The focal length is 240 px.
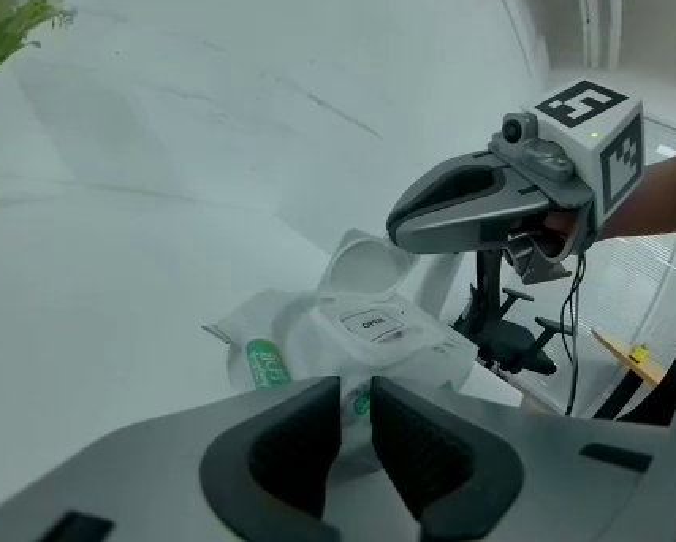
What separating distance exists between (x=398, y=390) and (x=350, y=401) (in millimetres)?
30

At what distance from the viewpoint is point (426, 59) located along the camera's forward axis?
0.700 m

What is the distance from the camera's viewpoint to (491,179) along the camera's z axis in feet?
0.518

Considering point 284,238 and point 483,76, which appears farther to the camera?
point 483,76

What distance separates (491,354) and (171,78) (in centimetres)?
183.0

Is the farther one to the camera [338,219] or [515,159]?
[338,219]

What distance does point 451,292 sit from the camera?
2038mm

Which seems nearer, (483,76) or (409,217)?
(409,217)

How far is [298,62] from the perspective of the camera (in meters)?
0.492

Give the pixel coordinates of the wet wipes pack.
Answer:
(326,343)

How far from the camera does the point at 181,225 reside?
373 millimetres

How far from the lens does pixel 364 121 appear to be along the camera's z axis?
0.692 metres

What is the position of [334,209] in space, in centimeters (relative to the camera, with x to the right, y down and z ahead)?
(-1.2, -20.5, 79.0)

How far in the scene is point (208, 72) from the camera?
0.400m

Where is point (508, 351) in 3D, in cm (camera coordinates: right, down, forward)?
(103.6, 50.2, 121.6)

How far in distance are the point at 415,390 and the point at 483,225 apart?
10.7 centimetres

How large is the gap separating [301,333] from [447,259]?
172.4 cm

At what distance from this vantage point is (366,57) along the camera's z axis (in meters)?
0.580
